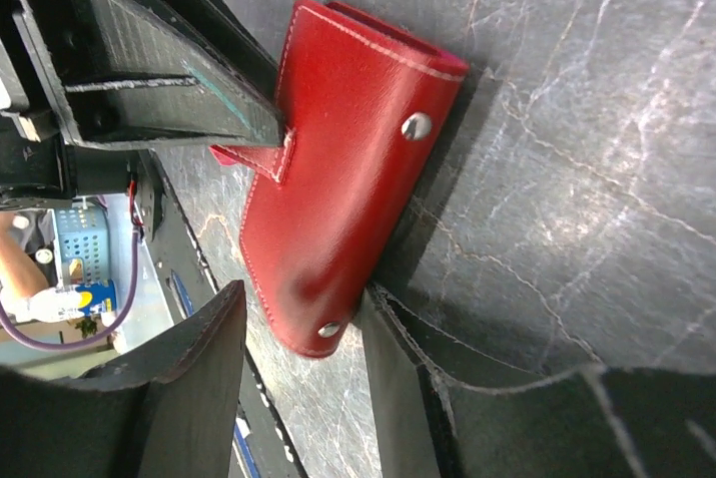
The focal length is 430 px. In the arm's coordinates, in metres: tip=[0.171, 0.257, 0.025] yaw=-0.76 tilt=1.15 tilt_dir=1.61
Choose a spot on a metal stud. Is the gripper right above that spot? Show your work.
Metal stud: pixel (418, 122)
Where the gripper would land: (303, 287)
Gap right in the picture ≈ 0.045 m
Gap up in the picture ≈ 0.053 m
Picture right, in the arm's axes = (cos(yaw), sin(yaw)) = (cos(-0.76), sin(-0.76)) = (0.725, -0.689)
Picture up, in the arm's axes = (-sin(yaw), cos(yaw)) = (0.689, 0.725)
Move = gap right × picture right + gap up × picture up = 0.045 × (0.725, -0.689) + 0.053 × (0.689, 0.725) = (0.069, 0.007) m
Goal = tip + move = (0.171, 0.257) + (0.069, 0.007) = (0.240, 0.264) m
Length of the move = √(0.069² + 0.007²) = 0.069 m
Lined up (within 0.02 m)? 0.069 ≥ 0.02, so no
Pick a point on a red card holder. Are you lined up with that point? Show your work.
Red card holder: pixel (368, 81)
Where the gripper would land: (303, 287)
Gap right in the picture ≈ 0.032 m
Gap up in the picture ≈ 0.064 m
Picture right, in the arm's axes = (cos(yaw), sin(yaw)) = (cos(-0.76), sin(-0.76)) = (0.725, -0.689)
Picture up, in the arm's axes = (-sin(yaw), cos(yaw)) = (0.689, 0.725)
Move = gap right × picture right + gap up × picture up = 0.032 × (0.725, -0.689) + 0.064 × (0.689, 0.725) = (0.067, 0.024) m
Goal = tip + move = (0.171, 0.257) + (0.067, 0.024) = (0.238, 0.281) m
Length of the move = √(0.067² + 0.024²) = 0.071 m
Lined up (within 0.02 m)? 0.071 ≥ 0.02, so no
